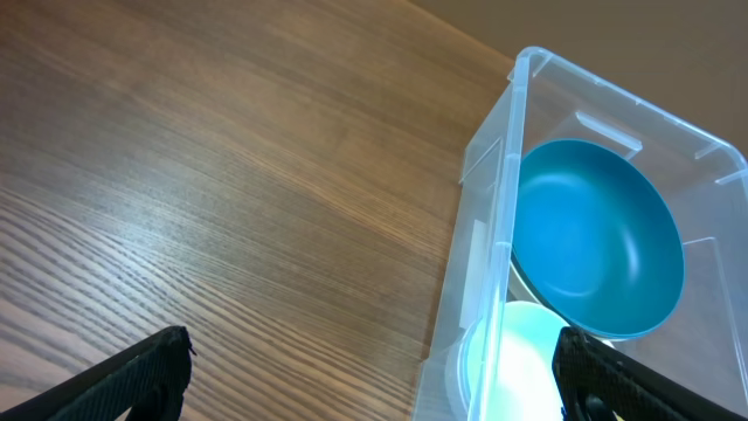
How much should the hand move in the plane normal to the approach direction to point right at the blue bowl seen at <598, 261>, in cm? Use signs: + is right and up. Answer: 24.8, -16.1
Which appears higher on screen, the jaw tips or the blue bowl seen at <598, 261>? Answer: the blue bowl seen at <598, 261>
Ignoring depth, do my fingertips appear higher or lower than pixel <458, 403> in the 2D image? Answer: higher
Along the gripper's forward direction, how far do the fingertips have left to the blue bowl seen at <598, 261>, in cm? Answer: 28.0
